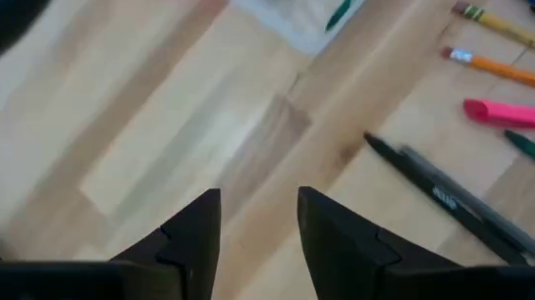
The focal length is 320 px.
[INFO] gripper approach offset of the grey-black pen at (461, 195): 11.1 centimeters
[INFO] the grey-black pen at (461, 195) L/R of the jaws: right
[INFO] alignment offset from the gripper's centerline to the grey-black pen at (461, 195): 16.0 centimeters right / 5.7 centimeters down
